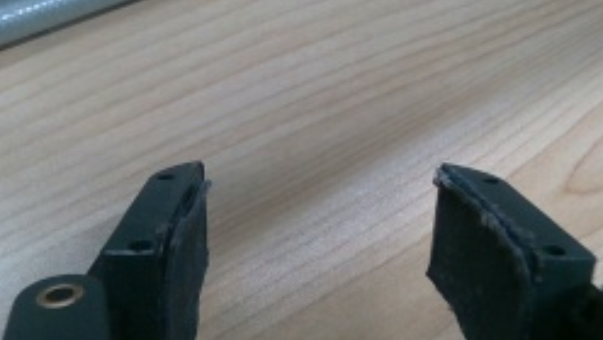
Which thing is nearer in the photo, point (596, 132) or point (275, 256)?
point (275, 256)

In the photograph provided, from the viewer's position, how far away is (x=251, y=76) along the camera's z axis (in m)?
0.15

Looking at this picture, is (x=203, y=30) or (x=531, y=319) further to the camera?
(x=203, y=30)

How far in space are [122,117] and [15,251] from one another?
0.04 metres

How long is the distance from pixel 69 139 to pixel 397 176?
0.09 metres

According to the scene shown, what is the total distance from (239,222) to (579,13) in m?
0.14

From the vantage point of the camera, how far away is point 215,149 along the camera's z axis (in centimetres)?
13.5

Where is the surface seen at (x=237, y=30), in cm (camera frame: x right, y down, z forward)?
(-1.9, -4.1, 15.4)

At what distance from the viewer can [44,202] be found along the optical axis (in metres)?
0.12

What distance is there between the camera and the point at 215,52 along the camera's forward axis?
0.15 meters

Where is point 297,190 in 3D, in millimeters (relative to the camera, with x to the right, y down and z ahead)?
(-1, 5, 133)

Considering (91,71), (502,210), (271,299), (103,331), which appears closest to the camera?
(103,331)

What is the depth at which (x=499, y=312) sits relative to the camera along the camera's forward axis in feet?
0.26

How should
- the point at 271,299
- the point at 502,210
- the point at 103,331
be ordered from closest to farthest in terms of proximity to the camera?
1. the point at 103,331
2. the point at 502,210
3. the point at 271,299

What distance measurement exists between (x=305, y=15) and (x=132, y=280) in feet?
0.37

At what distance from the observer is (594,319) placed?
0.225 ft

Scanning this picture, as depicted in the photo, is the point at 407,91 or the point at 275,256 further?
the point at 407,91

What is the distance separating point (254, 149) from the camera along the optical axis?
5.38 inches

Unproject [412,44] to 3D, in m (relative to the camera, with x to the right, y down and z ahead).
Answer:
(0.033, -0.038, 0.162)

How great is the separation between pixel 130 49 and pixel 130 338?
96 millimetres

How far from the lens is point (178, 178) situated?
0.09 metres

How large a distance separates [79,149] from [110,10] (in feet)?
0.15

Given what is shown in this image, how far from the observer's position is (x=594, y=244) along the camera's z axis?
0.14 m
